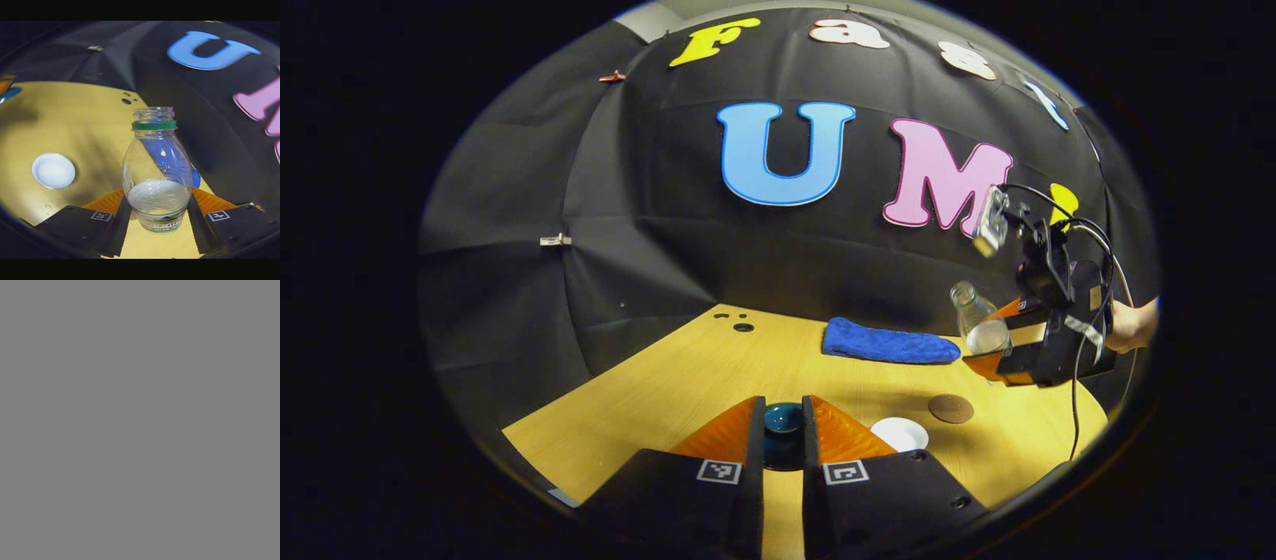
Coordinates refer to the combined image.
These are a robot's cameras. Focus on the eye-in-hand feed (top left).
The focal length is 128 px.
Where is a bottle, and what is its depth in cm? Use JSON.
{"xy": [157, 171], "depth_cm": 9.1}
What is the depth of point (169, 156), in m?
0.092
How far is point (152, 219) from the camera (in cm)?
10.0
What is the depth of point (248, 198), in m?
0.340
